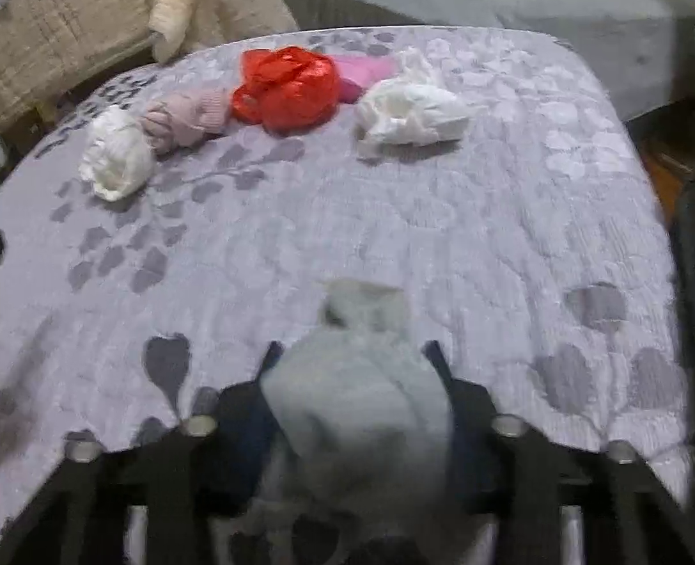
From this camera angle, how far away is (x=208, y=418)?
8.4cm

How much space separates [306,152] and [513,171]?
0.114 metres

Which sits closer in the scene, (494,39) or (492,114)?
(492,114)

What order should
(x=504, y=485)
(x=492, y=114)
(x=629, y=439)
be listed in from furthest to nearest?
(x=492, y=114) > (x=629, y=439) > (x=504, y=485)

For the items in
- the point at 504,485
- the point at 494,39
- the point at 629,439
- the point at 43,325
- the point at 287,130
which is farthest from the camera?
the point at 494,39

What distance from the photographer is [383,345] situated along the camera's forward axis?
0.335 ft

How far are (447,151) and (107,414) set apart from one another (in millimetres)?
203

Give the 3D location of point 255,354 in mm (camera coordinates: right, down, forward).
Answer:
(-34, 27, 141)

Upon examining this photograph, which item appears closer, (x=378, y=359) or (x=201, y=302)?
(x=378, y=359)

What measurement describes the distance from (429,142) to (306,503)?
168 mm

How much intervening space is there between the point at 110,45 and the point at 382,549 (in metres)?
0.607

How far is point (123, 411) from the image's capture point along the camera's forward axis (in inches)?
5.20

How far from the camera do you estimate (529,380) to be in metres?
0.114

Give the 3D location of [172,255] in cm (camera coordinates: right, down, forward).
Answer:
(-8.7, -1.2, 18.1)

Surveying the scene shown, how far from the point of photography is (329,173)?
7.76 inches

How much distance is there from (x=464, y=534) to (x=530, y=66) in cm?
29.4

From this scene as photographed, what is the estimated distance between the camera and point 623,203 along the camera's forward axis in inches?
5.76

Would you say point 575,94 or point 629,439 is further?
point 575,94

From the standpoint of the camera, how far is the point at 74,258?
19.5 cm

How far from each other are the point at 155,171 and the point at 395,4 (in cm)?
62.8

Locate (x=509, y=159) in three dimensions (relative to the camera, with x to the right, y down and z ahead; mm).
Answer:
(82, -61, 180)

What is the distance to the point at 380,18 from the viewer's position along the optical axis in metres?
0.654

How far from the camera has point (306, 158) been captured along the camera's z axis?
209mm
